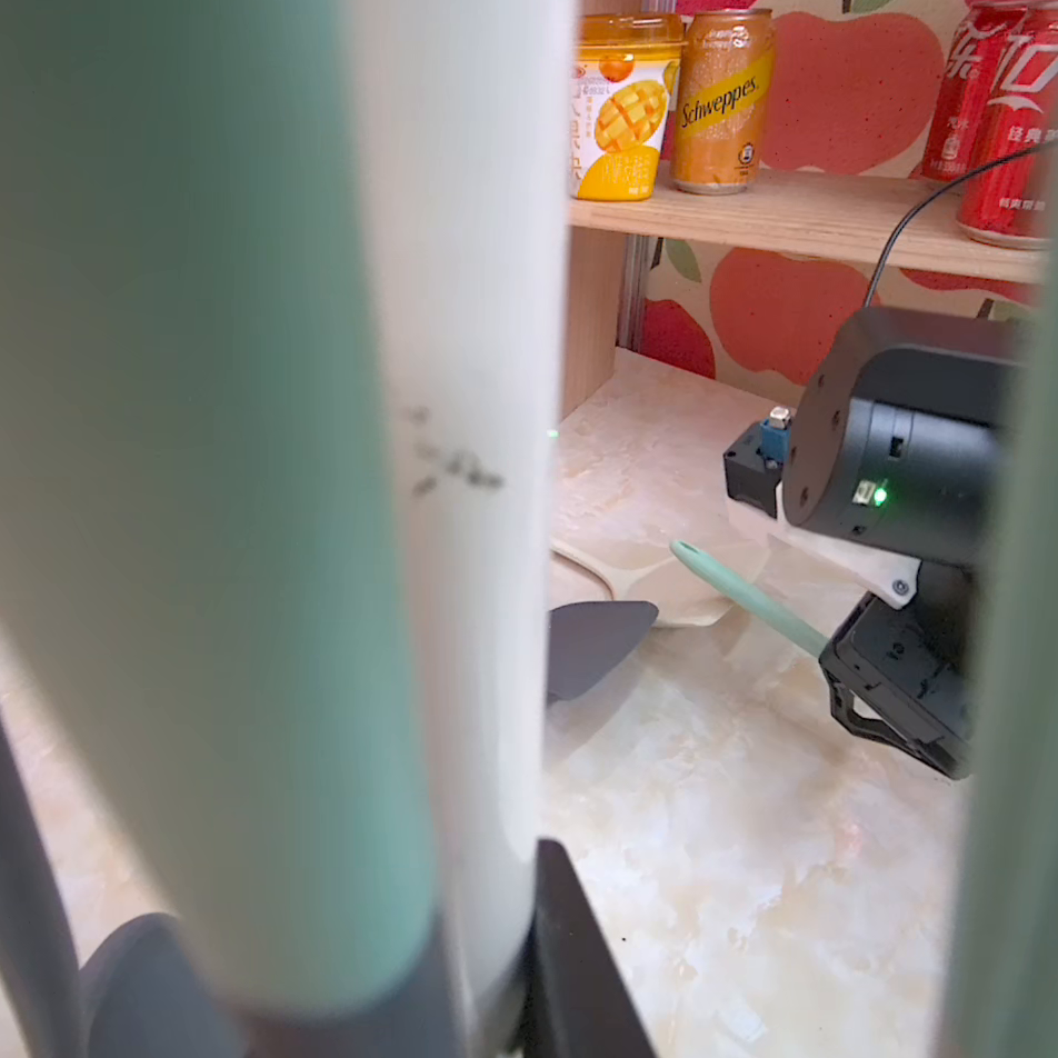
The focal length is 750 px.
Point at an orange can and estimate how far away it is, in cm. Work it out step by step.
Pixel: (725, 81)
Opposite edges: (678, 95), (765, 105)
Span in pixels = √((765 − 678)² + (105 − 95)²) = 88 px
Actual span ≈ 6.1 cm
Distance = focal length × actual span / span in pixels = 750 × 6.1 / 88 = 52.0 cm
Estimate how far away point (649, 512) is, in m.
0.594
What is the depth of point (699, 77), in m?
0.526
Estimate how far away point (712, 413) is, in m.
0.733
